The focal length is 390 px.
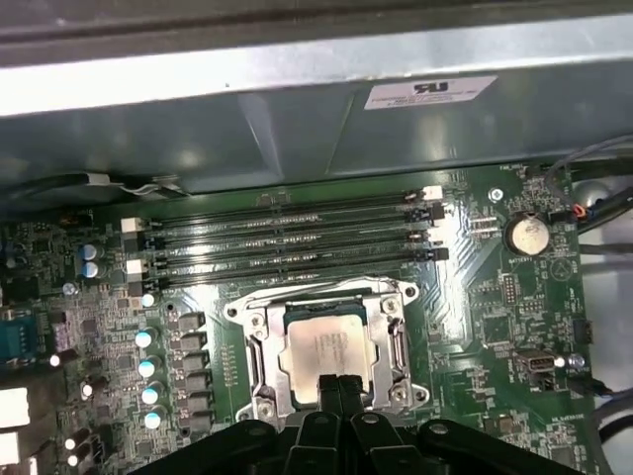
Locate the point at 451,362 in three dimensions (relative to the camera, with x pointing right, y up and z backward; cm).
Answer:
(7.4, -6.5, -21.0)

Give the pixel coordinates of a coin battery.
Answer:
(526, 236)

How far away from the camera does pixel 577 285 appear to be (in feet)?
0.70

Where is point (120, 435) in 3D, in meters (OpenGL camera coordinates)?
(-0.102, -0.102, -0.203)

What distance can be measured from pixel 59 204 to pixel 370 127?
0.506 feet

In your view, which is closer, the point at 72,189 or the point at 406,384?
the point at 72,189

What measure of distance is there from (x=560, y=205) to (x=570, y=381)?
0.10m

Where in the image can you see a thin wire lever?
(298,291)

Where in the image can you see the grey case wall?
[297,108]

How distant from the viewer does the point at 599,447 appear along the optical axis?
20.6cm

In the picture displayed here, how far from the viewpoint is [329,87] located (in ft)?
0.20

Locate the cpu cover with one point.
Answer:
(258, 348)

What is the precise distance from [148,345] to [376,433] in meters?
0.14

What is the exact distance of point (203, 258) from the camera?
20.4 centimetres

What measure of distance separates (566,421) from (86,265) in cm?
26.7

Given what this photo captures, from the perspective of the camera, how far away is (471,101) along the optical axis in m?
0.11

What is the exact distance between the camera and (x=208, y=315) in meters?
0.20

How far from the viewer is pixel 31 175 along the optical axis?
0.14 metres

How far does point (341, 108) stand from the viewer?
4.07 inches

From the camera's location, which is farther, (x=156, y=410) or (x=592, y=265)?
(x=592, y=265)
